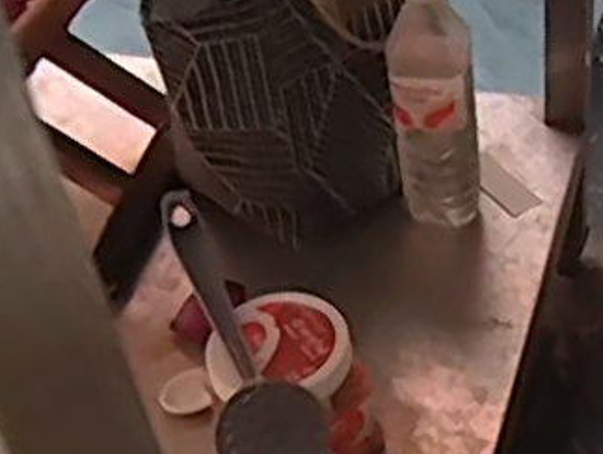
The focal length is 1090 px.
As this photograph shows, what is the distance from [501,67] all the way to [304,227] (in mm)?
630

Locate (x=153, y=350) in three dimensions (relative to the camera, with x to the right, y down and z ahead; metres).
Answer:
(-0.113, 0.095, 0.858)

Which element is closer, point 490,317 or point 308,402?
point 308,402

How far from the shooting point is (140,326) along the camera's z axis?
34.96 inches

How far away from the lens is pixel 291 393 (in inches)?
26.08

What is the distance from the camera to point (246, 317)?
2.387ft

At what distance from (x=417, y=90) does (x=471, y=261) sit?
6.23 inches

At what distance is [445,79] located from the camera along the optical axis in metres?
0.808

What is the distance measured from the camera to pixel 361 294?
875mm

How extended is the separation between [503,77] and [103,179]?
64.8 centimetres

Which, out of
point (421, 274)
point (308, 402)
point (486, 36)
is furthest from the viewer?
point (486, 36)

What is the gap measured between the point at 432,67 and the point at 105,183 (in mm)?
317

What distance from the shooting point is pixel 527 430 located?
3.016 ft

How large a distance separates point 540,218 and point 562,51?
163 millimetres

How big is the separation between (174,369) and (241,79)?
0.730ft

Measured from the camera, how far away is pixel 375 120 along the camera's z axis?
0.894 meters

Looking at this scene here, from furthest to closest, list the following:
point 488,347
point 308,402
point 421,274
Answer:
point 421,274 → point 488,347 → point 308,402

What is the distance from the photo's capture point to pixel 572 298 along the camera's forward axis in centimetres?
109.9

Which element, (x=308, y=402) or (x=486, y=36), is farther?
(x=486, y=36)

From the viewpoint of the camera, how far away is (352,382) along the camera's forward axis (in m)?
0.726

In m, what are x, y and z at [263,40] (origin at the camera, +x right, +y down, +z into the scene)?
(-0.027, -0.134, 0.786)

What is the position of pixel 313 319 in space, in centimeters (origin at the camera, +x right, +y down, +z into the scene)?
(0.8, 6.0, 71.7)
